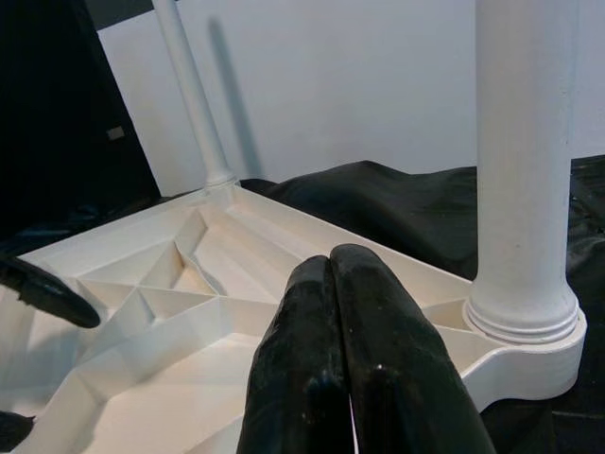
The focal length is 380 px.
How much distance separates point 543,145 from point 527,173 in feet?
0.043

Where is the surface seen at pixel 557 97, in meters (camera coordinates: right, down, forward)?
(0.106, -0.052, 0.159)

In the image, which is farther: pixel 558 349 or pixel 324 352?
pixel 558 349

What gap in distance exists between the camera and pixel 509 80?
161mm

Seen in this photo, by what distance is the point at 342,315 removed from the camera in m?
0.070

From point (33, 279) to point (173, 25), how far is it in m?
0.413

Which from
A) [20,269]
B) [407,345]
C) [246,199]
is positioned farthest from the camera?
[246,199]

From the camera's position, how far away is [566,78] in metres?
0.157

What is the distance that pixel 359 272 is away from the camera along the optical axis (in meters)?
0.075

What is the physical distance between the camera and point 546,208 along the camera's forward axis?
170 millimetres

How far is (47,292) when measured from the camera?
0.236 meters

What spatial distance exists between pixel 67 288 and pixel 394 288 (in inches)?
9.72

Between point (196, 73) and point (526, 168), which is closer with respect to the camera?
point (526, 168)

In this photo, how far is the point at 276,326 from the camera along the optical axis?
69 millimetres

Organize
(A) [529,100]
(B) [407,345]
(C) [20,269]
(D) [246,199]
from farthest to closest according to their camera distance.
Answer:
(D) [246,199] > (C) [20,269] > (A) [529,100] > (B) [407,345]

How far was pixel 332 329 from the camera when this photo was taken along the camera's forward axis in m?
0.066

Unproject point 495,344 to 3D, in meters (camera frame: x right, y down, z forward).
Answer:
(0.093, 0.059, 0.183)

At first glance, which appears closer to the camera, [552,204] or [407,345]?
[407,345]

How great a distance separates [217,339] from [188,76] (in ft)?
1.304

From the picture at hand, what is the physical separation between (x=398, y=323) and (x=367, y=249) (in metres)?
0.029

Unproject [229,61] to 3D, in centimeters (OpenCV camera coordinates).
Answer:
(-13.9, -30.5, 71.9)

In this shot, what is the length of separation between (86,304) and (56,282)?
0.078 feet

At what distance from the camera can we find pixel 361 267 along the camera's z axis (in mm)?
77
